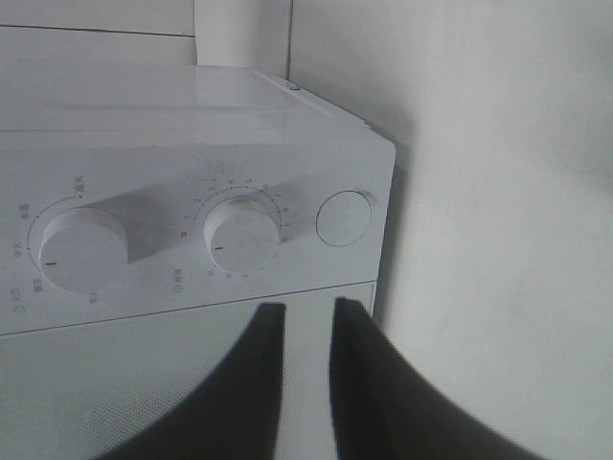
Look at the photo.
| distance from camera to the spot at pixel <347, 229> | 11.1 in |
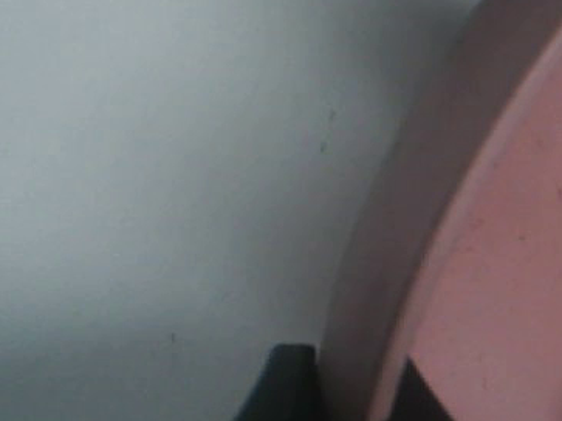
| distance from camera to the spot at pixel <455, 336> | 4.6 in |
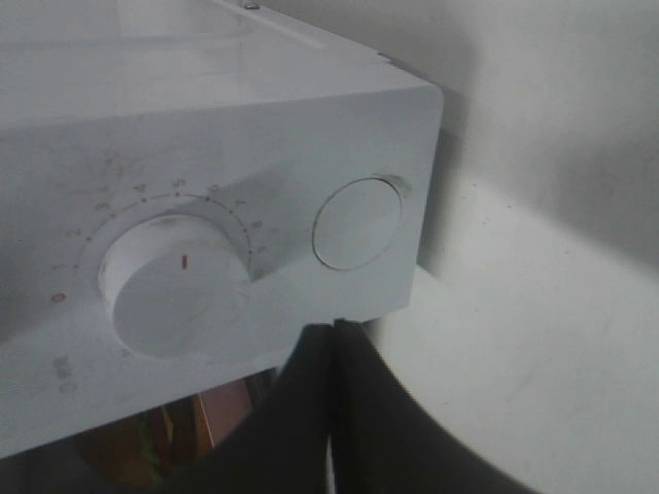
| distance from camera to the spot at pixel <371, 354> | 3.9 in |
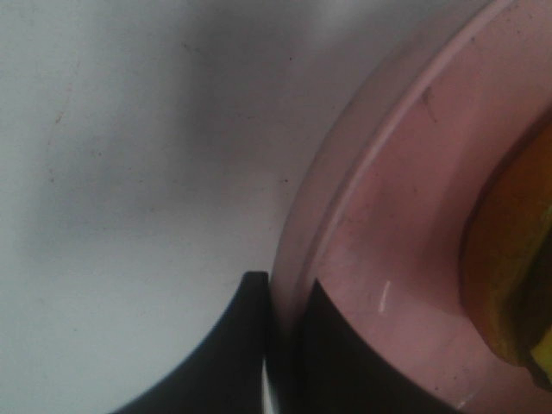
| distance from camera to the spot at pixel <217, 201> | 7.3 in |
